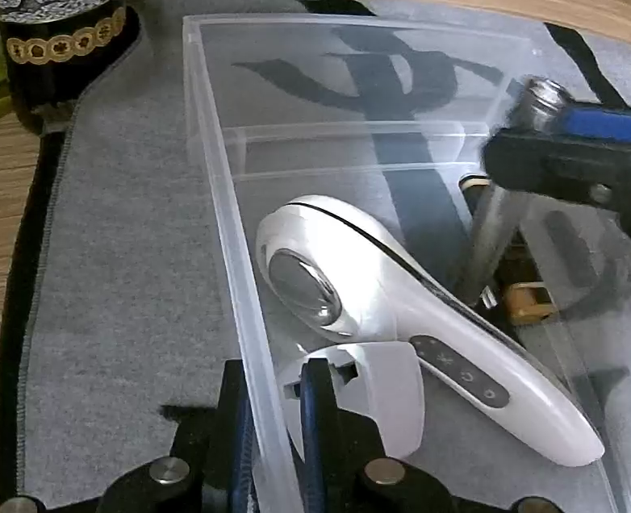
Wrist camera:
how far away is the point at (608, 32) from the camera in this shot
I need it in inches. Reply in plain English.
The camera is separated from the point at (608, 32) by 18.8 inches.
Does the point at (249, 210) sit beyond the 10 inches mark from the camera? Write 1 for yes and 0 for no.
0
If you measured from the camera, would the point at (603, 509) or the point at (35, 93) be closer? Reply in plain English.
The nearer to the camera, of the point at (603, 509) and the point at (35, 93), is the point at (603, 509).
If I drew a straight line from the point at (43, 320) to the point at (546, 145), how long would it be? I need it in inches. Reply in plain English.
The Euclidean distance from the point at (43, 320) to the point at (546, 145) measures 7.2 inches.
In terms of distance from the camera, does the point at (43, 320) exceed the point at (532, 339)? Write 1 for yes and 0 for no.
0
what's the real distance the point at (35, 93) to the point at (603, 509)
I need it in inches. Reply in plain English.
Going straight from the point at (35, 93) to the point at (603, 509) covers 12.8 inches.
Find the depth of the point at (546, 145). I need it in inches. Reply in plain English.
Judging by eye, the point at (546, 145) is 4.8 inches from the camera.
